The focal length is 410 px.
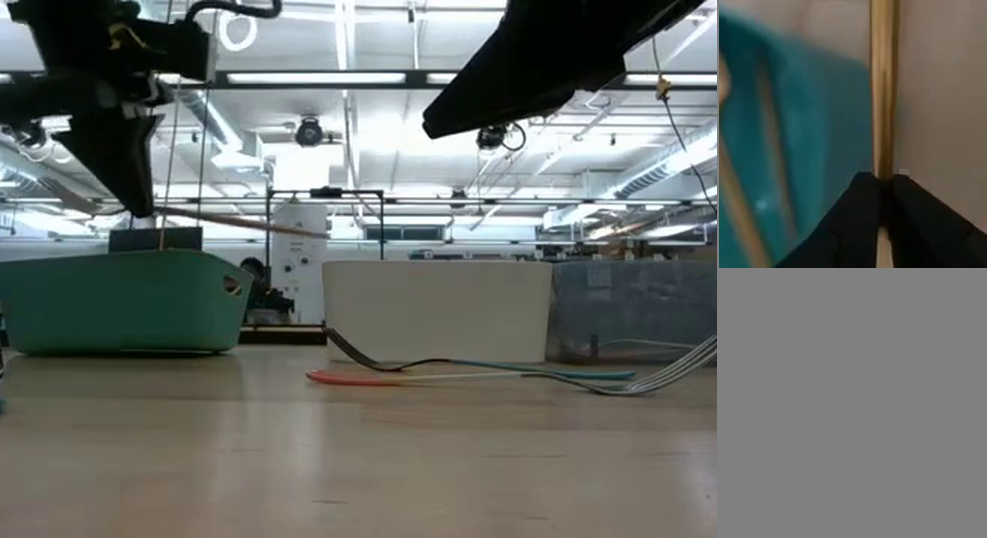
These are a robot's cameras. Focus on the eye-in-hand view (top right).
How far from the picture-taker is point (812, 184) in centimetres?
24.8

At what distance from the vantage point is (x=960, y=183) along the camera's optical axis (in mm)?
212

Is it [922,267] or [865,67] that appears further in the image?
[865,67]

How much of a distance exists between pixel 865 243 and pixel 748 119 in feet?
0.662

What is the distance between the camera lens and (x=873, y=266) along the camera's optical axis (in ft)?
0.206

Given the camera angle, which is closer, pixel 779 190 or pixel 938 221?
pixel 938 221

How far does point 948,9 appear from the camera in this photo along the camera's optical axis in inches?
8.17

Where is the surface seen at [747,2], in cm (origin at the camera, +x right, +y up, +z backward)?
(-6.8, 8.5, -26.4)

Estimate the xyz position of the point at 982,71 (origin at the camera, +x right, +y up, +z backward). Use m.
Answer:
(0.064, 0.031, -0.203)

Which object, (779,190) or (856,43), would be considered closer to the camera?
(856,43)

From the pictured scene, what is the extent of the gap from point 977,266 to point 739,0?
0.816 ft

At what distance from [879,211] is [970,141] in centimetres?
13.5

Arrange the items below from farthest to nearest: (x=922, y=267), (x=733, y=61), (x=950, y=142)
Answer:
(x=733, y=61)
(x=950, y=142)
(x=922, y=267)

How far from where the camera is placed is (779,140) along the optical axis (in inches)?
10.01

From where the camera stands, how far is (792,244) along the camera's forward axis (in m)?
0.256

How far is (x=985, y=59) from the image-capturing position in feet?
0.662

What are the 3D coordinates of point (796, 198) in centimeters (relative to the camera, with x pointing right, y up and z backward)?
(-3.4, -4.0, -25.3)

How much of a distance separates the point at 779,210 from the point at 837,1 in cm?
13.1

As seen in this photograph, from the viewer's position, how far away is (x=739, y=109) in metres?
0.255

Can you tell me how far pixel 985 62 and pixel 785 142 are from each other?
12.5cm

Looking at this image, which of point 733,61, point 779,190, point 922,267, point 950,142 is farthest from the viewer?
point 779,190

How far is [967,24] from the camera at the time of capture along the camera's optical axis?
204 millimetres
